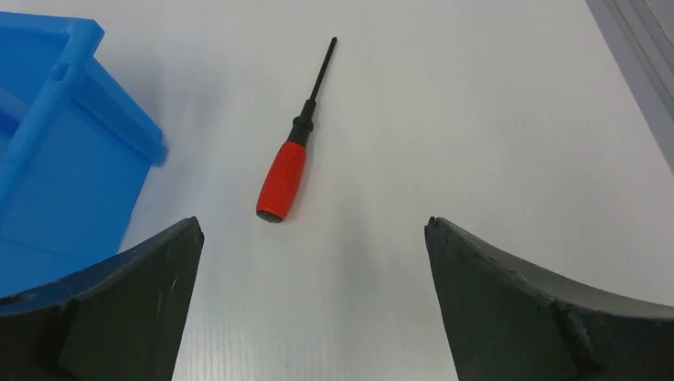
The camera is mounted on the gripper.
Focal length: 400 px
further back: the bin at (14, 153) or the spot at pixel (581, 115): The spot at pixel (581, 115)
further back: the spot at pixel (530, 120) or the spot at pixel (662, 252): The spot at pixel (530, 120)
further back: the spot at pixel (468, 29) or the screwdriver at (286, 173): The spot at pixel (468, 29)
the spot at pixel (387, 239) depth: 269 mm
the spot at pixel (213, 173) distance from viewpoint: 296 mm
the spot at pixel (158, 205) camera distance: 291 mm
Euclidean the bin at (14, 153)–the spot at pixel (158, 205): 116 mm
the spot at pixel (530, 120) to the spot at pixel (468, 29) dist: 93 mm
